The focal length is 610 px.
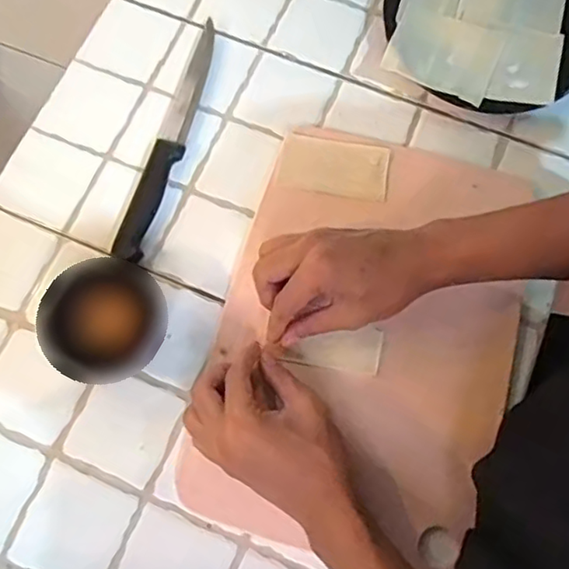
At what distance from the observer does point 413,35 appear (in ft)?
1.888

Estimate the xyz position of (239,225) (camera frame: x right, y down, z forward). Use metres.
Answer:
(-0.040, -0.053, 0.540)

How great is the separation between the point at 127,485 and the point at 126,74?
0.376 meters

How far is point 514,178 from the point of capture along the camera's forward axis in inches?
21.46

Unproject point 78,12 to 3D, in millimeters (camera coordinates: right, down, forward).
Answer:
(-600, -793, 1772)

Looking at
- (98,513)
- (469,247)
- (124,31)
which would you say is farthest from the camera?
(124,31)

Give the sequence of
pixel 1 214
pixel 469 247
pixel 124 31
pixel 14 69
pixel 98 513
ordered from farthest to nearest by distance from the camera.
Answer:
pixel 14 69 > pixel 124 31 > pixel 1 214 > pixel 98 513 > pixel 469 247

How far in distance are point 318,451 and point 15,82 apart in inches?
60.45

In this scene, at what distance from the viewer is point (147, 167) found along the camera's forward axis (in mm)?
555

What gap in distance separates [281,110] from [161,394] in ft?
0.930

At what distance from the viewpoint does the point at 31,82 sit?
1.626 m

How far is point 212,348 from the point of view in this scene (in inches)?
19.46

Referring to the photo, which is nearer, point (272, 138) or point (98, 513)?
point (98, 513)

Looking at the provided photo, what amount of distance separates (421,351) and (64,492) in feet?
0.985

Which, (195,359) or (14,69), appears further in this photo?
(14,69)

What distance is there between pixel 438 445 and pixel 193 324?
8.63 inches

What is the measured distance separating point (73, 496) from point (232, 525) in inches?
4.91

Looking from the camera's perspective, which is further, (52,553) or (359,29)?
(359,29)

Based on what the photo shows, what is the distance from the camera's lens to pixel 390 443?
0.469 meters

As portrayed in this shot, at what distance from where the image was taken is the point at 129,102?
1.880 ft

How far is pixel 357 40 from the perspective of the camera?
59.6 centimetres

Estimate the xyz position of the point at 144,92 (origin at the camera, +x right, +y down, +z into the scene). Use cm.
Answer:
(-13.3, -18.2, 57.6)

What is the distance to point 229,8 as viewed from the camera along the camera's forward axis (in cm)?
60.3
